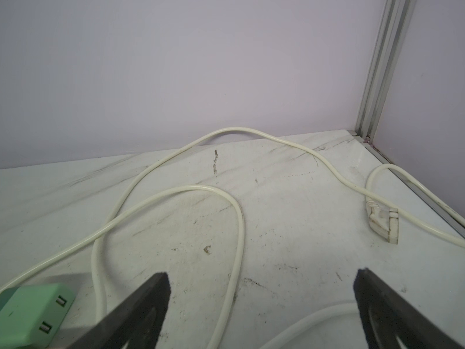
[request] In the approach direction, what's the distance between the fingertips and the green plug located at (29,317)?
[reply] 28 mm
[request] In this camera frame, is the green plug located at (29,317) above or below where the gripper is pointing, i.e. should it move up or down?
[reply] down
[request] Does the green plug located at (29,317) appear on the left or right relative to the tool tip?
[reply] left
